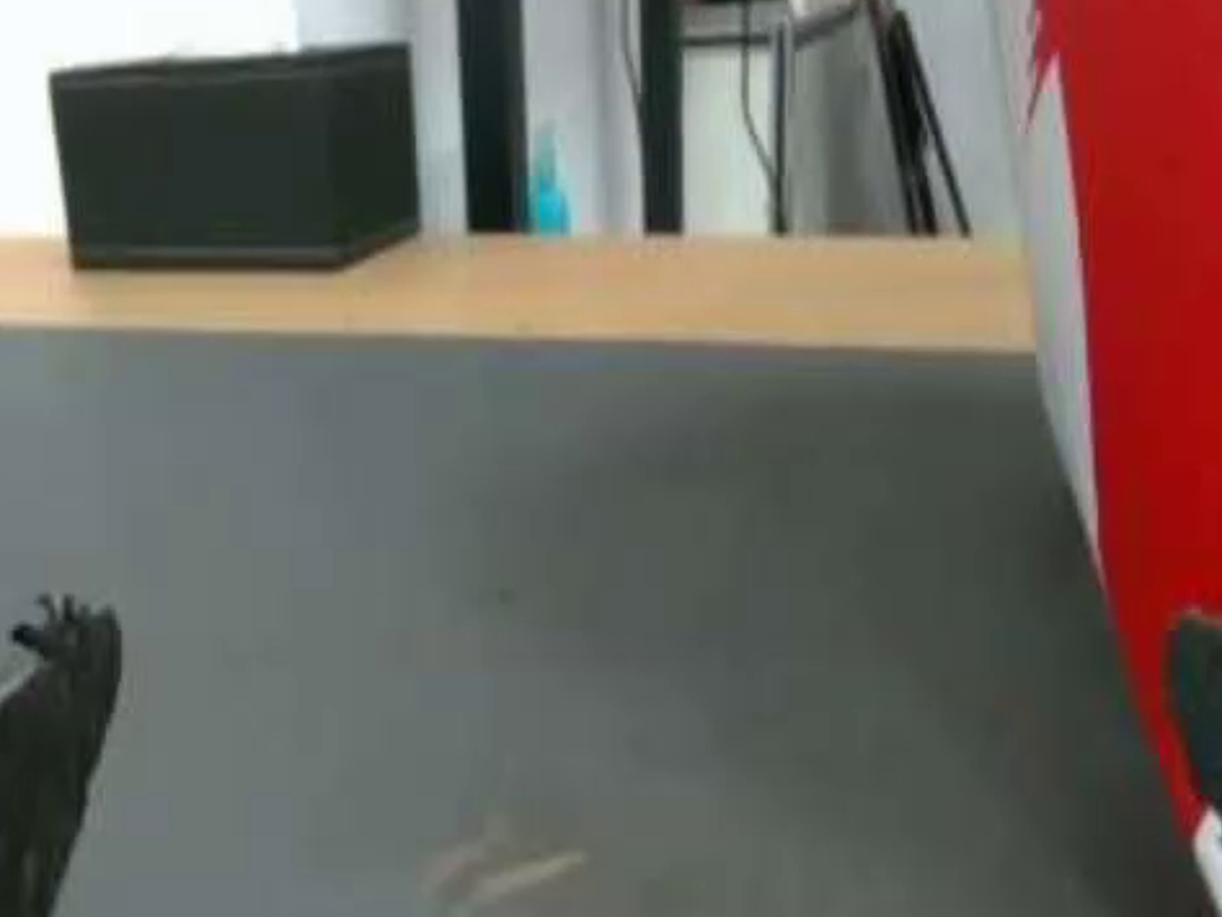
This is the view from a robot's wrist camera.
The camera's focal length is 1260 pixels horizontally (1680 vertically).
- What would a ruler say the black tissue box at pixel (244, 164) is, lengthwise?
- 22.7 cm
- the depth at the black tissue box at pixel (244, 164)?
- 77.2 cm
